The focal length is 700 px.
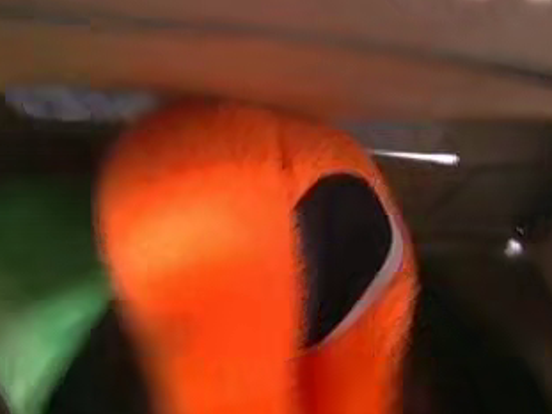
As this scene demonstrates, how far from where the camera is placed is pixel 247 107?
0.07m

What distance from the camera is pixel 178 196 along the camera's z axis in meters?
0.07

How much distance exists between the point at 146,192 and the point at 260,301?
1.5cm

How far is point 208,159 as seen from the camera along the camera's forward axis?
0.07 m

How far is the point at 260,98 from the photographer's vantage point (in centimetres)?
7.3

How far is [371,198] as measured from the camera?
75mm

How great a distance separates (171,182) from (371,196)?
0.070 feet

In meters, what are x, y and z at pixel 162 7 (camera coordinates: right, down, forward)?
(-0.011, -0.018, 0.065)

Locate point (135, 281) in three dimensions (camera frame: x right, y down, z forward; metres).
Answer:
(-0.013, 0.007, 0.064)

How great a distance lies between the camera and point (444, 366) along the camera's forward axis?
0.234 feet

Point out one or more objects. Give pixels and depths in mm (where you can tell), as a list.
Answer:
- orange plush toy (240, 324): 63 mm
- green plush toy (11, 288)

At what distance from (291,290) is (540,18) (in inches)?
1.39

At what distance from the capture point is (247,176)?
68mm

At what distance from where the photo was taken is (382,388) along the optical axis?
0.218ft
